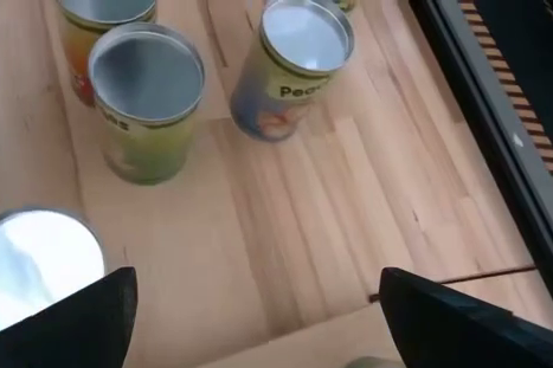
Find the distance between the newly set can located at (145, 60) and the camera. 22.9cm
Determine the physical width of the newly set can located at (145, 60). 6.1cm
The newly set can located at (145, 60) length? 10.9cm
